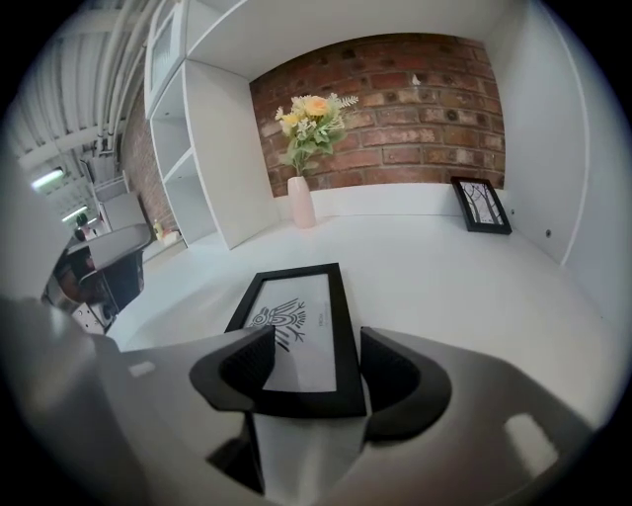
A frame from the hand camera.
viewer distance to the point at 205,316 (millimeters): 155
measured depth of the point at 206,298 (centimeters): 18.6
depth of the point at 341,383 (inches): 3.5
